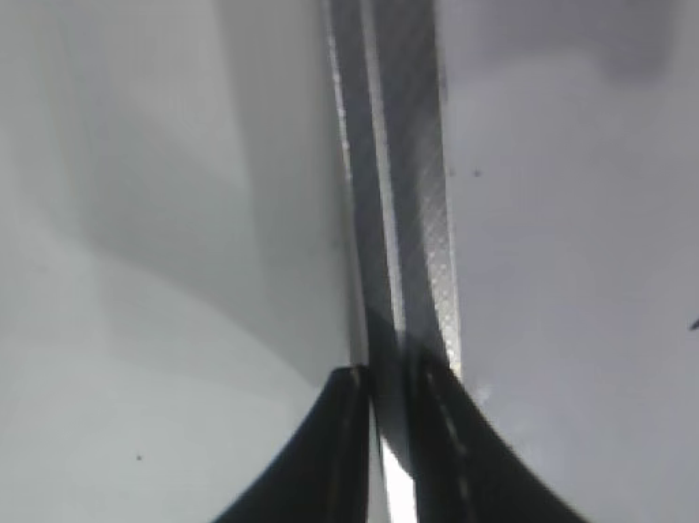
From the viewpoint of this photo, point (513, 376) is 14cm away.
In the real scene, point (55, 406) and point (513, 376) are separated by 9cm, point to point.
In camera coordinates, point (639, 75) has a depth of 12cm.
